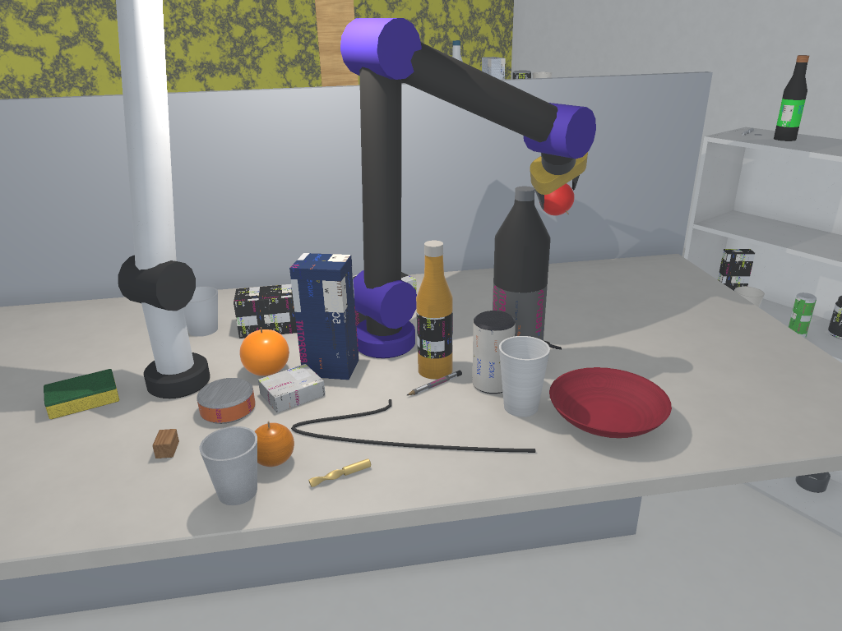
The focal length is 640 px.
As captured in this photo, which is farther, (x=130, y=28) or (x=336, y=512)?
(x=130, y=28)

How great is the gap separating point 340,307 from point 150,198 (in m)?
0.323

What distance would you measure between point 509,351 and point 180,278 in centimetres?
52.0

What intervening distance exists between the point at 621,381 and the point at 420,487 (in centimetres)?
38.4

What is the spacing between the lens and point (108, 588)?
1767 millimetres

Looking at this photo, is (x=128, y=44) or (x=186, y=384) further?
(x=186, y=384)

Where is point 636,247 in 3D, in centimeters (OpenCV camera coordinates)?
(52.7, -16.6, 156.9)

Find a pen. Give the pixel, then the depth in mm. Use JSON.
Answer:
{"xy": [435, 383], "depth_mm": 1058}

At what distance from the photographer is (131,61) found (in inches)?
34.78

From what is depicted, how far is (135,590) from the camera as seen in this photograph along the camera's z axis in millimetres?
1784

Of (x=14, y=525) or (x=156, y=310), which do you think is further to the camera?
(x=156, y=310)

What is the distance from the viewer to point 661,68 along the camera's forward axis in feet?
13.334

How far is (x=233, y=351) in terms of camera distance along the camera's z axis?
46.72 inches

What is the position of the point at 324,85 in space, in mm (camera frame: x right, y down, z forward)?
(-337, -805, 2242)

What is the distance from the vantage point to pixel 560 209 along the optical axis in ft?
4.576

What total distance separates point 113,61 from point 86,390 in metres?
3.018

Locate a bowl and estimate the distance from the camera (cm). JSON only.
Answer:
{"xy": [610, 402], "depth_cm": 100.4}

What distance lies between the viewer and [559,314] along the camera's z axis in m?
1.299

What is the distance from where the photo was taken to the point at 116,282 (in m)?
1.404
